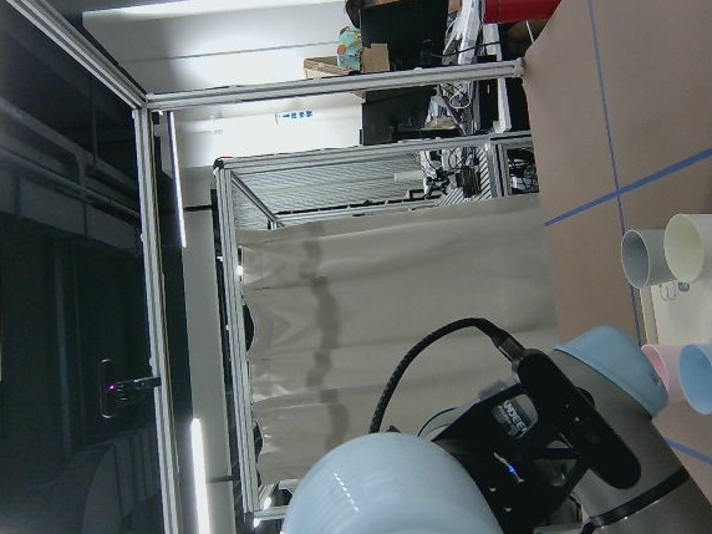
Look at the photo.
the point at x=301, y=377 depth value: 1.90m
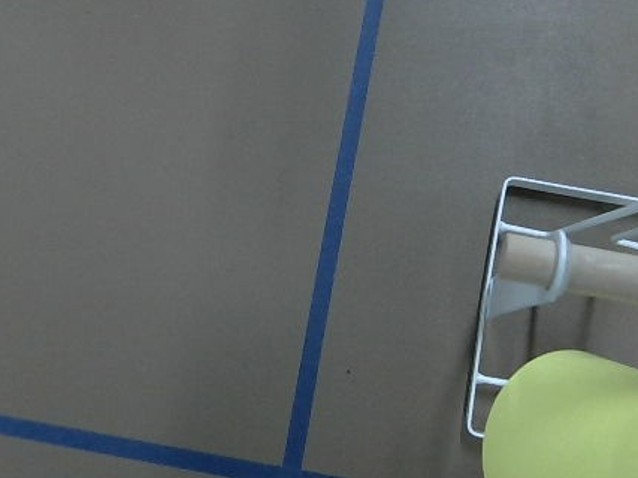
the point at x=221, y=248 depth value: 0.38m
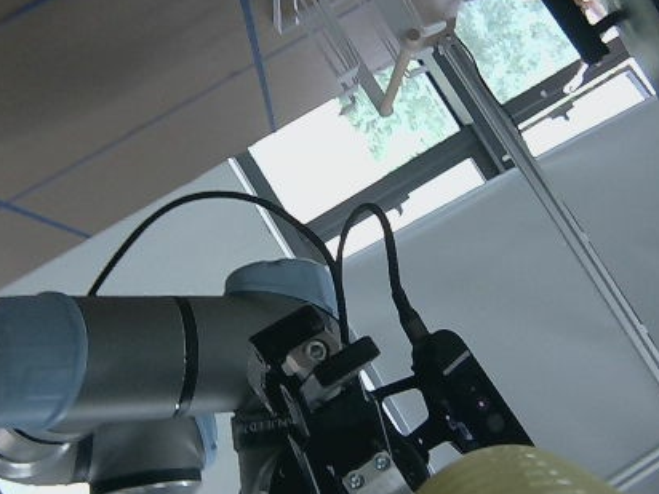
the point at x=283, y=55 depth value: 1.08m
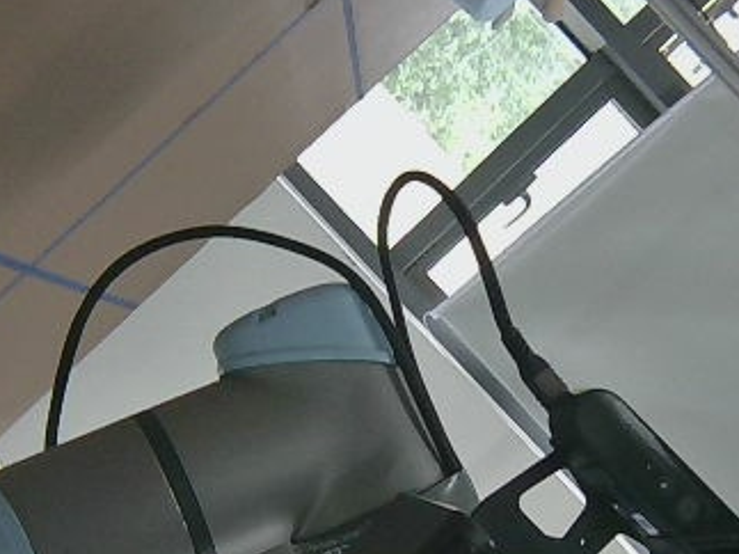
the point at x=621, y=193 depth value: 2.68m
